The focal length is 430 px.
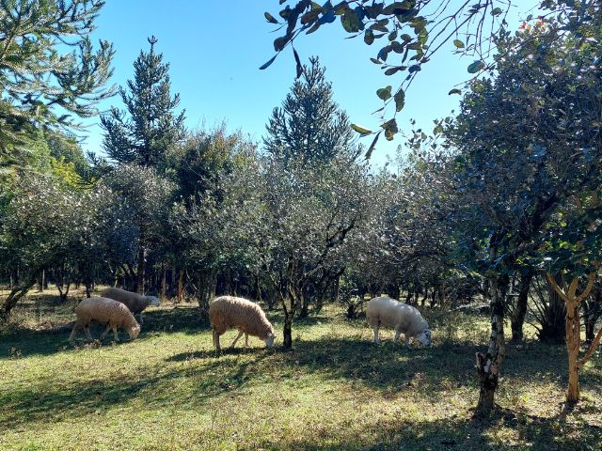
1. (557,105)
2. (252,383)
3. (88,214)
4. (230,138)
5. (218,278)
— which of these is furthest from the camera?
(218,278)

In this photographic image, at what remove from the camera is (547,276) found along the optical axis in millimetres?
7113

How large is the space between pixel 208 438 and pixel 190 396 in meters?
2.63

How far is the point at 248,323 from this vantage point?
1334cm

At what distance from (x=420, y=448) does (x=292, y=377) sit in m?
4.68

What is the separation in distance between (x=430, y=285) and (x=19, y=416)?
1969cm

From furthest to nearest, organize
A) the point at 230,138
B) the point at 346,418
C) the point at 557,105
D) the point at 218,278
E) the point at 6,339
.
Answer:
the point at 218,278, the point at 230,138, the point at 6,339, the point at 346,418, the point at 557,105

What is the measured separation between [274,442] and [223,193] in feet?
49.8

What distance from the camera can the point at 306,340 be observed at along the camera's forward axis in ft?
48.6

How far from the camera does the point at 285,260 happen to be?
12508 mm

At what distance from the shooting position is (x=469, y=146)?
23.0 ft

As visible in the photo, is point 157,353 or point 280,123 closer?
point 157,353

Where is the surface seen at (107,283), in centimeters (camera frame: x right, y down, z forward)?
(-1864, 558, 4141)

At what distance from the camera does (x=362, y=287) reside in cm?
2455

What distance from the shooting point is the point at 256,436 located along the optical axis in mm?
6363

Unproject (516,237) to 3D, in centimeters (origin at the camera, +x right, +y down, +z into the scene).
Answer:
(296, 16, 589)

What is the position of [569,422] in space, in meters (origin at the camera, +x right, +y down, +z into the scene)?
(4.19, 3.08, 6.71)

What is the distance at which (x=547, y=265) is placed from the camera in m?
4.54

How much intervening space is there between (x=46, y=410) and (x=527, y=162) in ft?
30.6

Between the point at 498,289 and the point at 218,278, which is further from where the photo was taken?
the point at 218,278

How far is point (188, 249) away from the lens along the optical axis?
2050cm

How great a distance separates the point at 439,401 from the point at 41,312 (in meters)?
20.4

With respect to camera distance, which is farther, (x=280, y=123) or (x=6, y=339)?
(x=280, y=123)
